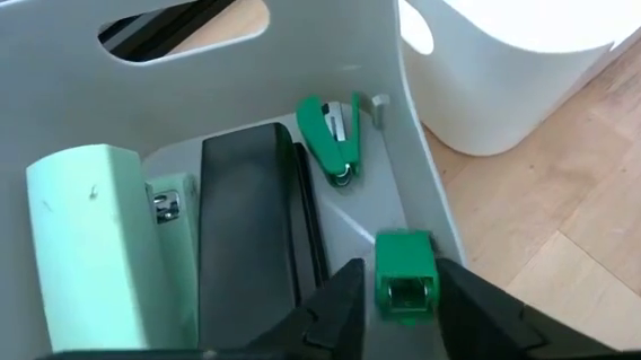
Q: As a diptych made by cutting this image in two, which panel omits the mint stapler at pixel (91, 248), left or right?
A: Right
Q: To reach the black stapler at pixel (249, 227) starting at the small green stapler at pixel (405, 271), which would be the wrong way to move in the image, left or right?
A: Right
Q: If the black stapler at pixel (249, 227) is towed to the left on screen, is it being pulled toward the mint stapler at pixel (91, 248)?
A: Yes
